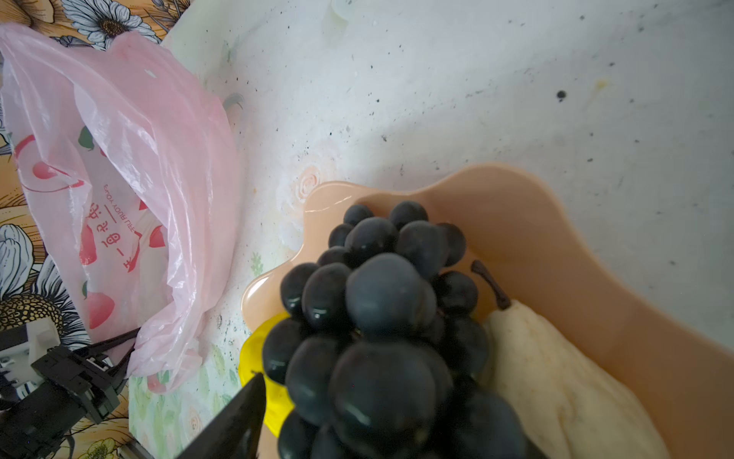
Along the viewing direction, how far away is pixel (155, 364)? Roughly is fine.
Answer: around 313 millimetres
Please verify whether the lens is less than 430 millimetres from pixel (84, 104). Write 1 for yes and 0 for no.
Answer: 1
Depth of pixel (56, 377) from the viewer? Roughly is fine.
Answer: around 284 millimetres
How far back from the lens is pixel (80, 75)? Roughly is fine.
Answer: around 180 millimetres
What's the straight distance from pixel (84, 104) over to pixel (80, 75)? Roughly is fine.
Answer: around 18 millimetres
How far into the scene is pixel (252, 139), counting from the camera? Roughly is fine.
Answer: around 306 millimetres
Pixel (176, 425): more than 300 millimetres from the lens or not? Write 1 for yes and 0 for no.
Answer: 1
